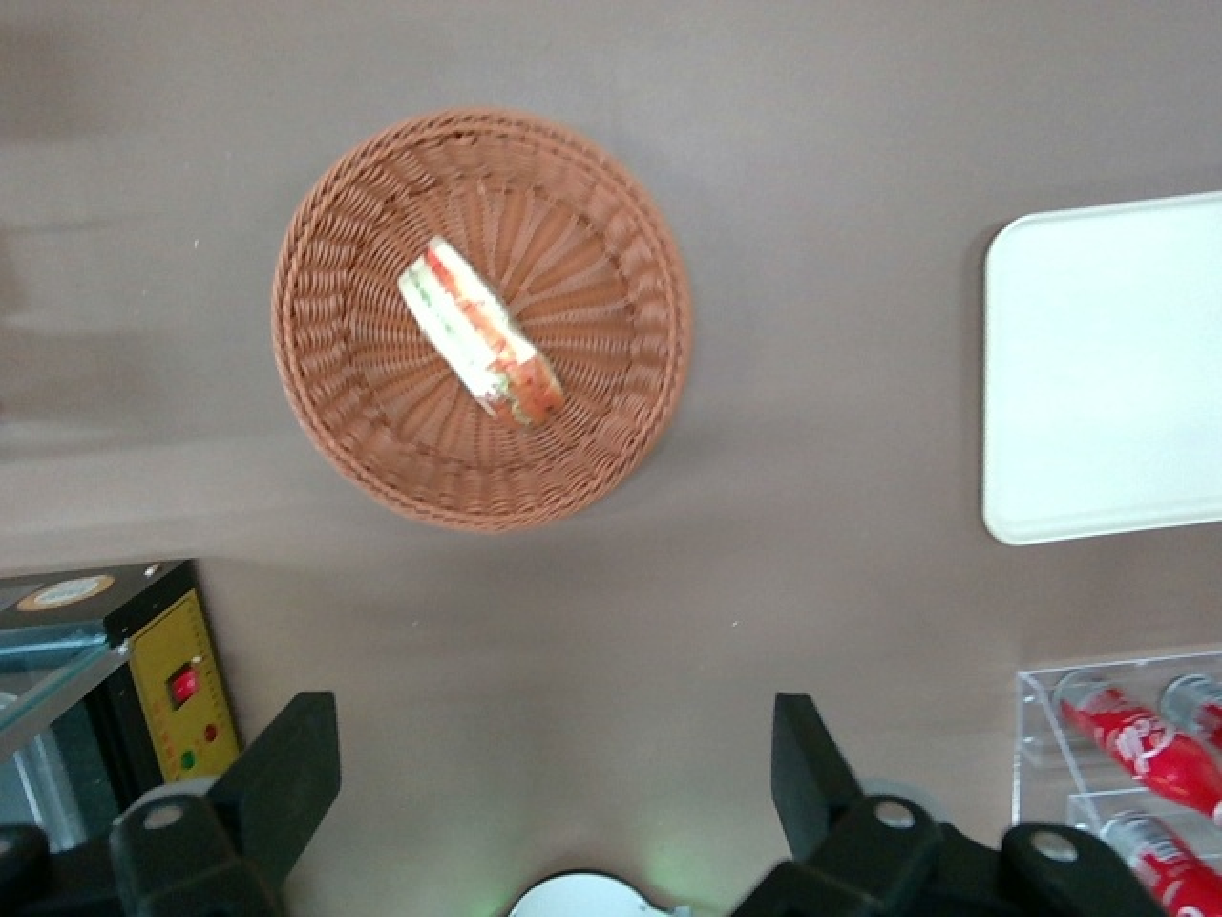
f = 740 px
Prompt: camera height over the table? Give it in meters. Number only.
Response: 0.585

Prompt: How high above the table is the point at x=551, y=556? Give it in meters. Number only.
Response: 0.000

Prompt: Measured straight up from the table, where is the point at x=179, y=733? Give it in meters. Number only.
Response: 0.083

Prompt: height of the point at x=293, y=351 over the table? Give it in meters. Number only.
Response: 0.053

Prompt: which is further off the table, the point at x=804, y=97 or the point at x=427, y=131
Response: point at x=427, y=131

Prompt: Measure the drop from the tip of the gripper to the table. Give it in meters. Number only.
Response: 0.440

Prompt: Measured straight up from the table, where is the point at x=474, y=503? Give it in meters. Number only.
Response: 0.046

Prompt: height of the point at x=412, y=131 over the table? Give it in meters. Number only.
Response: 0.048

